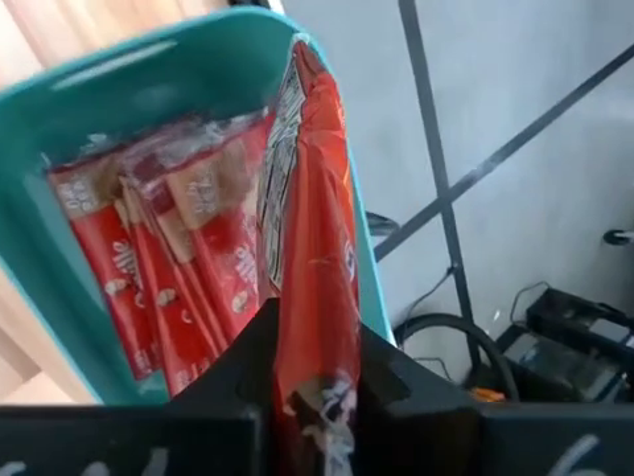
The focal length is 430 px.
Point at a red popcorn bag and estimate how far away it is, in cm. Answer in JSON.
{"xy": [85, 183], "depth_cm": 24.2}
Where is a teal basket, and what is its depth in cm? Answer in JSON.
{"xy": [202, 66], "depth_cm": 26.5}
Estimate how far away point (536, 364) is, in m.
1.963
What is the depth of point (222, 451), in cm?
3.5
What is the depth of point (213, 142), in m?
0.239
